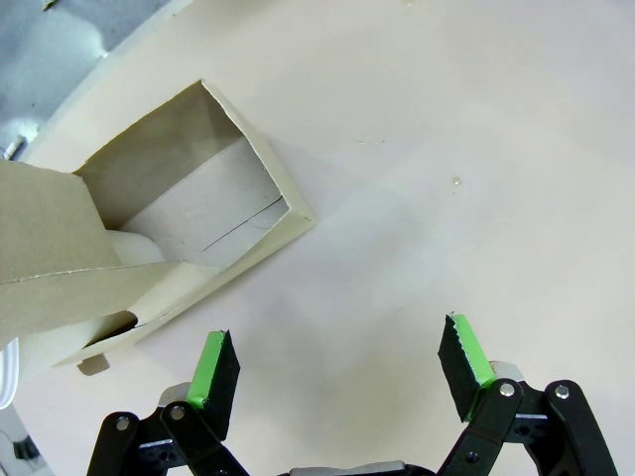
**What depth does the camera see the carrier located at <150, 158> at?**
Roughly 20 centimetres

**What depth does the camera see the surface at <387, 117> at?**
Roughly 24 centimetres

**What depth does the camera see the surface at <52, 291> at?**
Roughly 11 centimetres

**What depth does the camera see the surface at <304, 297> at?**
Roughly 24 centimetres

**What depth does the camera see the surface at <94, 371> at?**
Roughly 27 centimetres

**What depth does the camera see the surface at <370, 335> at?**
Roughly 24 centimetres

